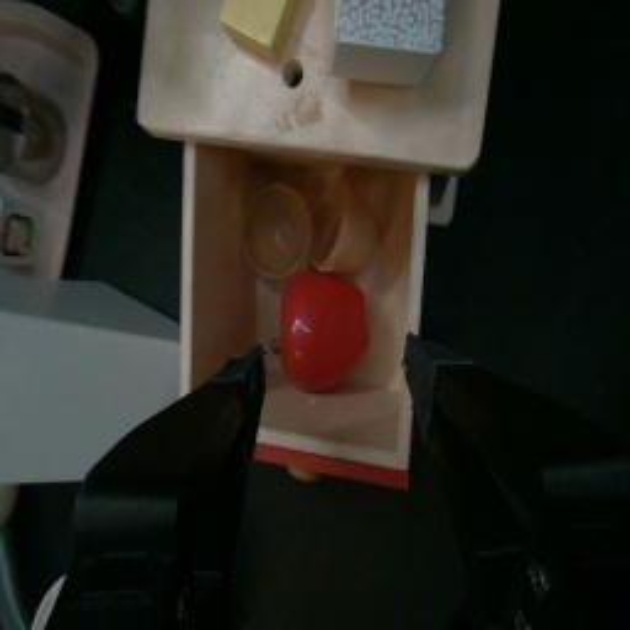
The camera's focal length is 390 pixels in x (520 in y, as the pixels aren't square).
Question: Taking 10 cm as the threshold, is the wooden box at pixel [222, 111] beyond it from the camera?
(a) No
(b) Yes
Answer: (b)

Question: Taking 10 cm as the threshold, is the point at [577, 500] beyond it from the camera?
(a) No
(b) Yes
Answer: (a)

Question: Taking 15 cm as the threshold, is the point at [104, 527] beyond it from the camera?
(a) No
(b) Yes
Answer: (a)

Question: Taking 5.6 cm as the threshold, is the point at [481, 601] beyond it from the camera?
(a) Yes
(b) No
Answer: (a)

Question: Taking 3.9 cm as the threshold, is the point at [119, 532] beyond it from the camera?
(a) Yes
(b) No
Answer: (a)

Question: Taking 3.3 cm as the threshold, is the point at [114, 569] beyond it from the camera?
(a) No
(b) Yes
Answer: (b)

